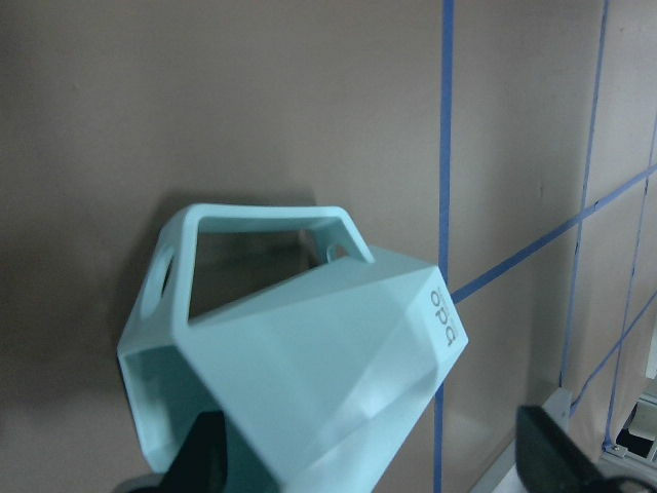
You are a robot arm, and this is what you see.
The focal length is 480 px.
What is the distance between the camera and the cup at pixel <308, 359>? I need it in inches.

5.2in.

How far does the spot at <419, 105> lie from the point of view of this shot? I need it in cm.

24.0cm.

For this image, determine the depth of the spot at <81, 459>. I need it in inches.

5.9in.

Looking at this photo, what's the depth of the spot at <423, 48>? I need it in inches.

9.2in.

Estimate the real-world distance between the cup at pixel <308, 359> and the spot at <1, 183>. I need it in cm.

9.2cm.

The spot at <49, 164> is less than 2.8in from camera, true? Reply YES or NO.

NO.

